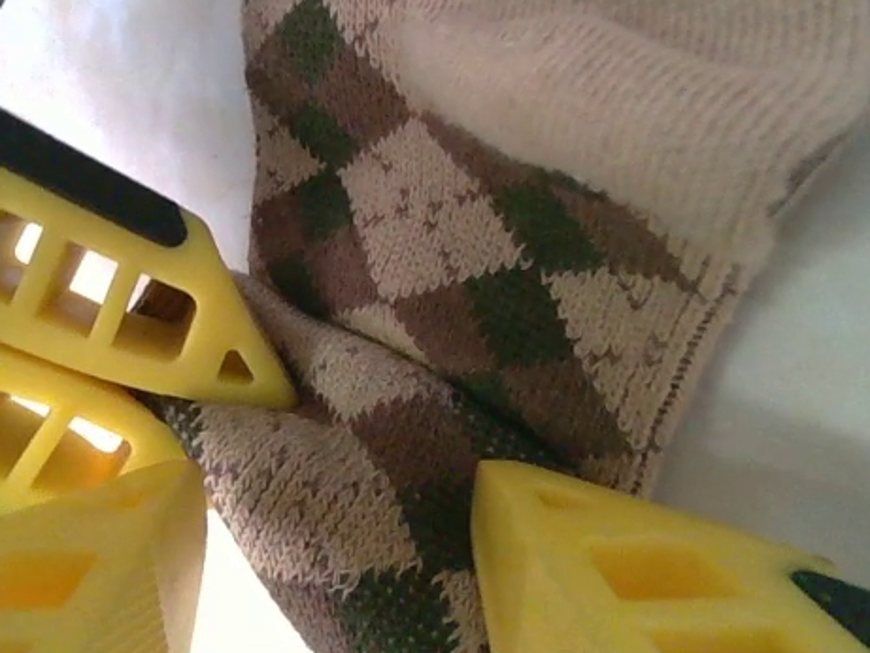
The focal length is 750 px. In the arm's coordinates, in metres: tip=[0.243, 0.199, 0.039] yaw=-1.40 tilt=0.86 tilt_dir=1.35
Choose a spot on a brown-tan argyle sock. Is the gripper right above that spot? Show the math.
Brown-tan argyle sock: pixel (572, 10)
Going straight down, the gripper lands at: (344, 498)
Offset right in the picture ~ 0.018 m
Offset up in the picture ~ 0.059 m
Picture right, in the arm's axes = (cos(yaw), sin(yaw)) = (cos(-1.40), sin(-1.40)) = (0.170, -0.985)
Picture up, in the arm's axes = (-sin(yaw), cos(yaw)) = (0.985, 0.170)
Move = offset right * picture right + offset up * picture up = 0.018 * (0.170, -0.985) + 0.059 * (0.985, 0.170) = (0.061, -0.008) m
Target = tip + move = (0.243, 0.199) + (0.061, -0.008) = (0.304, 0.191) m
Length of the move = sqrt(0.061**2 + (-0.008)**2) = 0.062 m
Lined up (within 0.02 m)? 0.062 >= 0.02, so no
